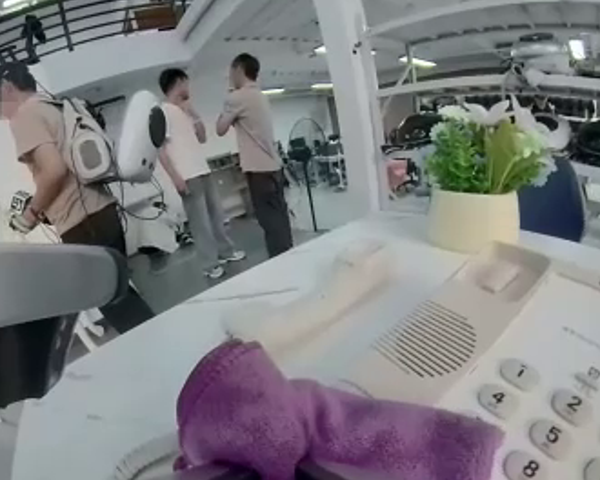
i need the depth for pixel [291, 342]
The camera is separated from pixel [291, 342] by 0.7 ft.

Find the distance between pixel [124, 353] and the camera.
The camera is separated from pixel [124, 353] by 0.9 ft.

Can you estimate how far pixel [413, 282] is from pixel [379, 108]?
The distance from pixel [379, 108] to pixel [413, 282] is 6.5 ft.

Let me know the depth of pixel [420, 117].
Measured from the camera, pixel [420, 117] is 6.2 ft away.

